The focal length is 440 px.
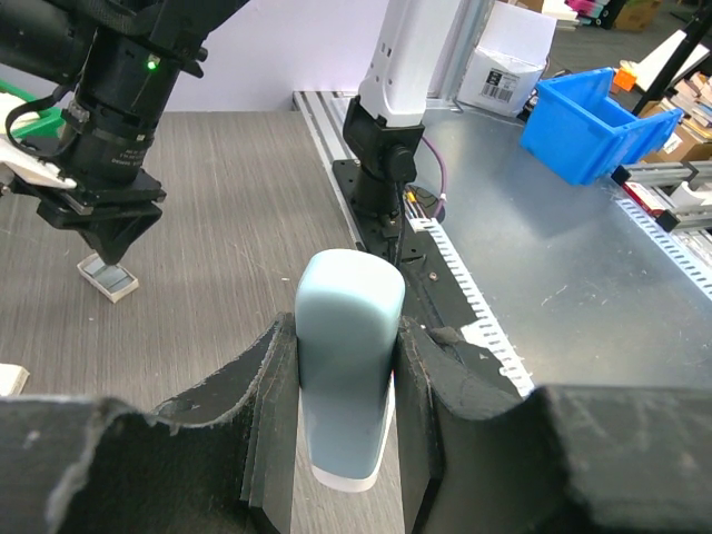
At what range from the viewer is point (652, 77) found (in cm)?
319.7

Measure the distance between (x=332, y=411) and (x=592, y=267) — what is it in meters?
0.561

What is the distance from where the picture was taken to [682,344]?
528mm

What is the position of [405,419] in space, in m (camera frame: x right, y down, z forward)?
(0.012, 0.037, 0.107)

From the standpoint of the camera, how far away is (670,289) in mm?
591

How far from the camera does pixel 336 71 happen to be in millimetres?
771

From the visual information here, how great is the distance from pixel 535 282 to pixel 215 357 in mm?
395

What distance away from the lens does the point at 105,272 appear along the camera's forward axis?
445 mm

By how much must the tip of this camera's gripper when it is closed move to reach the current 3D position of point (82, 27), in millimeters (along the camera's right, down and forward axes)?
(-166, -167, 117)

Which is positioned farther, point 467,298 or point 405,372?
point 467,298

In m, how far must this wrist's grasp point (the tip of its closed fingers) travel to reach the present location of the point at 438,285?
0.385

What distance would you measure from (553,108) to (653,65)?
133.88 inches

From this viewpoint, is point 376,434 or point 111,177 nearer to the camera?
point 376,434

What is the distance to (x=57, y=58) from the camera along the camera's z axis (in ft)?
0.864

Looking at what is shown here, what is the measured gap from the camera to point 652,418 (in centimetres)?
3.3

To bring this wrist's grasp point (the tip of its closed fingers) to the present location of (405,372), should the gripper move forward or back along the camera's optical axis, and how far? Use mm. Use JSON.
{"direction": "back", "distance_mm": 44}

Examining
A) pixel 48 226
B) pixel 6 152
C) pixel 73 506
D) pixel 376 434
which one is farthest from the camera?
pixel 48 226

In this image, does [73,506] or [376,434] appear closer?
[73,506]

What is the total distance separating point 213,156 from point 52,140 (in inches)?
11.43

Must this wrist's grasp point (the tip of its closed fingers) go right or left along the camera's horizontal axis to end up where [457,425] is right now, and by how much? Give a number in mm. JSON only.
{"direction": "right", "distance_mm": 17}

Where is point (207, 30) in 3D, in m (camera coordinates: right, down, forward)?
(-0.097, -0.155, 0.282)

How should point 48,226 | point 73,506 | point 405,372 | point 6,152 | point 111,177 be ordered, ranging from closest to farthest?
1. point 73,506
2. point 405,372
3. point 6,152
4. point 111,177
5. point 48,226

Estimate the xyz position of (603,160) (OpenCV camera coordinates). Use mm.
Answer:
(390, -172, 685)

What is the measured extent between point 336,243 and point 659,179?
1.981ft

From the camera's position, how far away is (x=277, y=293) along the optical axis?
1.562ft

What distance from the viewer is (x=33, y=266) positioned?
0.444m

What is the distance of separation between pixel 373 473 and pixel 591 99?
85.1cm
